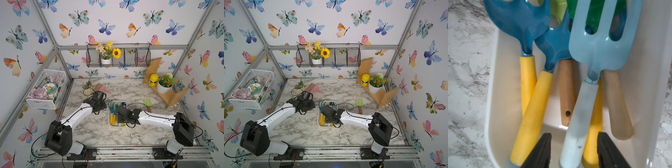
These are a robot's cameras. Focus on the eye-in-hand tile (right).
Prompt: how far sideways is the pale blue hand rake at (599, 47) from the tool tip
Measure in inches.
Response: 1.0 inches right

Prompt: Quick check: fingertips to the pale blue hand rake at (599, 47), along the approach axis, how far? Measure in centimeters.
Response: approx. 4.9 centimeters

